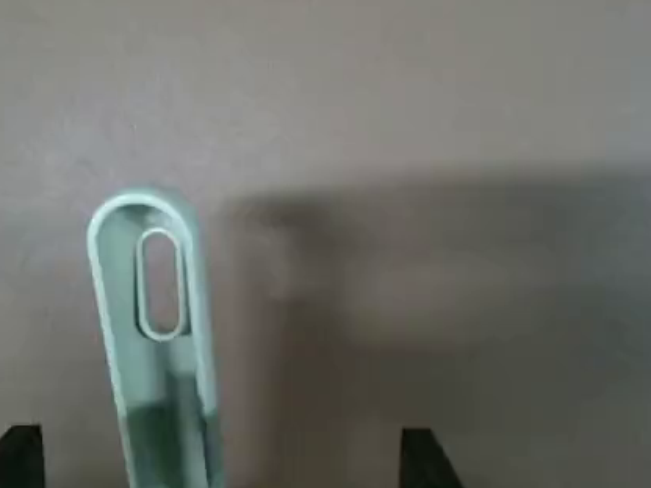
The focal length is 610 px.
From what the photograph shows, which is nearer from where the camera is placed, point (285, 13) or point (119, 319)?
point (119, 319)

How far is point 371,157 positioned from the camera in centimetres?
26.0

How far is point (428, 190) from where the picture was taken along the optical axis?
0.26m

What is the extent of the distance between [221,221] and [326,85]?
7.3cm

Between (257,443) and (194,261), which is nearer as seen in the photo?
(194,261)

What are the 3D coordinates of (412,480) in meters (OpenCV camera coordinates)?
(0.018, 0.049, 0.129)

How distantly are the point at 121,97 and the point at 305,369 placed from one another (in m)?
0.14

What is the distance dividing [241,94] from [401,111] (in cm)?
6.8

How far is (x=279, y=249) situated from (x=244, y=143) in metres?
0.05

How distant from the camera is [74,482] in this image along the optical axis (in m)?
0.27

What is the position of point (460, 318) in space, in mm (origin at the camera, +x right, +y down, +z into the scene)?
(57, 31, 265)

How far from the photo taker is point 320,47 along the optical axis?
256 mm

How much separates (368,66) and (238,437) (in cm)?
17.0

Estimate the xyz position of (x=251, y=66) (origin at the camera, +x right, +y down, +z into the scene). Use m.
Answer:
(-0.032, -0.076, 0.256)

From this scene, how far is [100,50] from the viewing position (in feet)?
0.83

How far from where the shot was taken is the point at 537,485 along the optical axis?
0.27 metres

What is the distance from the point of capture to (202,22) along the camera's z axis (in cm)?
25.4

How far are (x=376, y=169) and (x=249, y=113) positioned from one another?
0.193 ft

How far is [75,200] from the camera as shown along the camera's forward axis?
0.26 meters

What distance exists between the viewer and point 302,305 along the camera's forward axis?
0.867ft

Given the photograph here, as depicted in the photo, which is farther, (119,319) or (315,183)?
(315,183)
